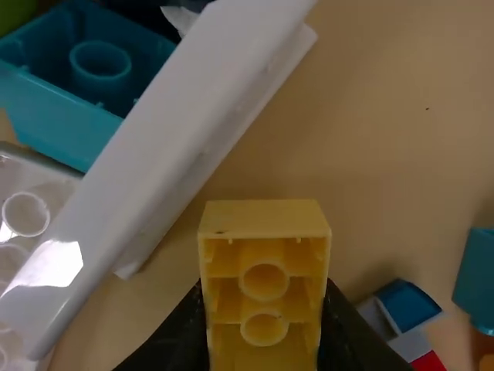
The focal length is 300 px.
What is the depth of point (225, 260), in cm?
7.9
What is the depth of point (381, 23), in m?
0.093
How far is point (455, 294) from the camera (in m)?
0.109
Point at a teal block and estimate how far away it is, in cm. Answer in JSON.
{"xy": [69, 115], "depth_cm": 7.3}
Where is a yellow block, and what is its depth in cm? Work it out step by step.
Position in the image: (265, 221)
Edge pixels: (201, 285), (326, 285)
Size in the image = 326 - 201 = 125 px
True size ≈ 3.2 cm
Distance from the camera = focal length × true size / size in the image = 300 × 3.2 / 125 = 7.7 cm
